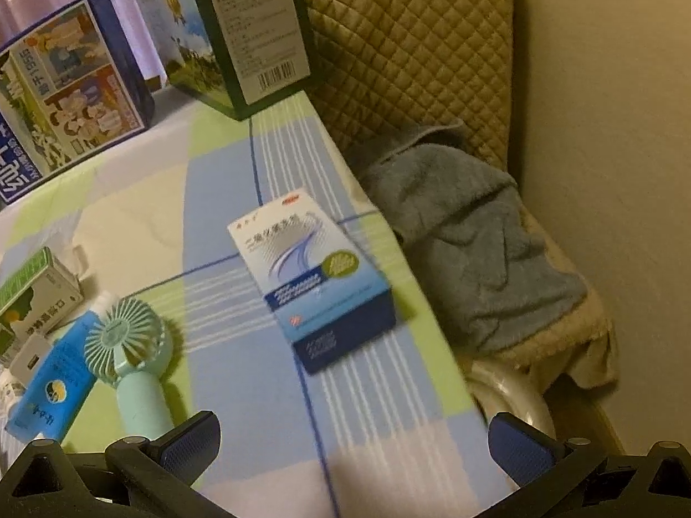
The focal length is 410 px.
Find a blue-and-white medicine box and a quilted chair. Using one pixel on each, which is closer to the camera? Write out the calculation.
Blue-and-white medicine box: at (320, 288), depth ~ 23.7 cm
Quilted chair: at (411, 44), depth ~ 57.7 cm
Comparison: 23.7 < 57.7
Closer: blue-and-white medicine box
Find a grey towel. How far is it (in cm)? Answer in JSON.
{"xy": [466, 249], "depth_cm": 63.8}
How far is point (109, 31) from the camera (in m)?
0.37
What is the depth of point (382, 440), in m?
0.23
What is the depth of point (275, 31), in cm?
38.9
